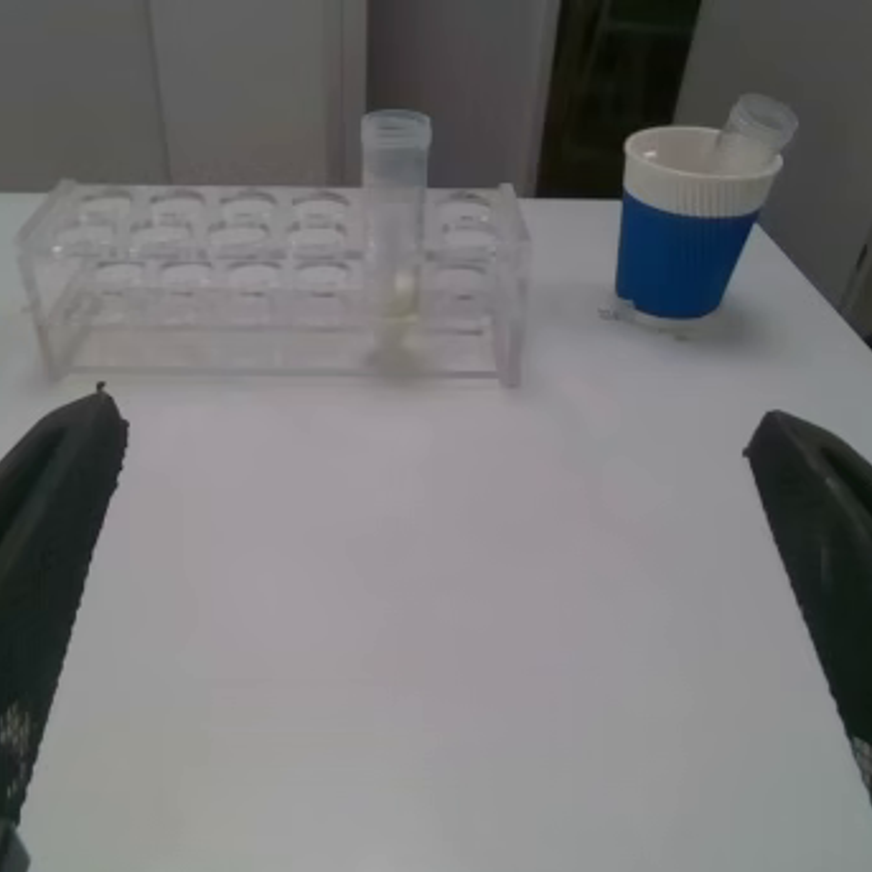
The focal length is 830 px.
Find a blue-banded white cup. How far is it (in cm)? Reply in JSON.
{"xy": [692, 186], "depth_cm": 40.0}
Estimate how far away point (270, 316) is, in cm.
42.2
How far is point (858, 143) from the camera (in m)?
1.42
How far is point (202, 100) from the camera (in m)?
1.23
